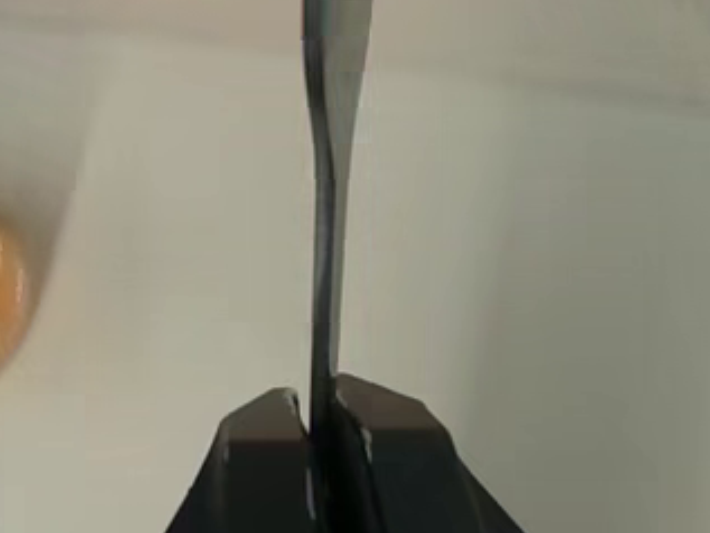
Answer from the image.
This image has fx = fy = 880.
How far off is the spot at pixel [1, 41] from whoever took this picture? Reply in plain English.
I'd estimate 12.4 in.
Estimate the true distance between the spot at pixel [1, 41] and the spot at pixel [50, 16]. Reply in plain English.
Looks like 0.8 in.
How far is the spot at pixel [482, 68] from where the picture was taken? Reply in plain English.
About 11.8 in.
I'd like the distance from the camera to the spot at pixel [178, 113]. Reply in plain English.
The camera is 11.9 in from the spot at pixel [178, 113].
